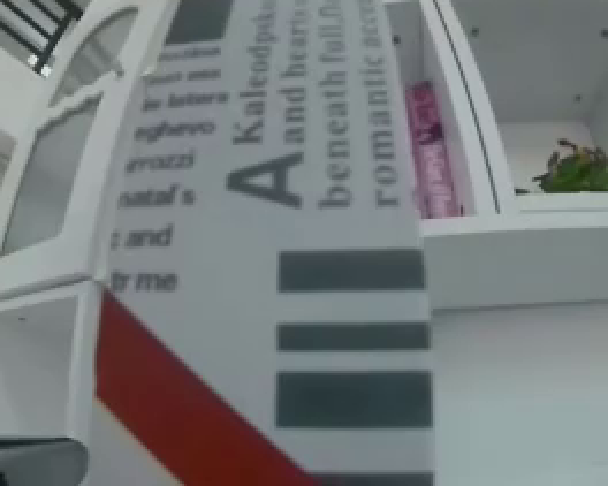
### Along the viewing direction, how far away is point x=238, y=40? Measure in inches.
That's 3.5 inches.

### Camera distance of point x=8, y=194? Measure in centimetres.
That's 49.1 centimetres.

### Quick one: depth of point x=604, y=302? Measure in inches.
The depth is 15.7 inches.

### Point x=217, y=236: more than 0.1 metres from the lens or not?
no

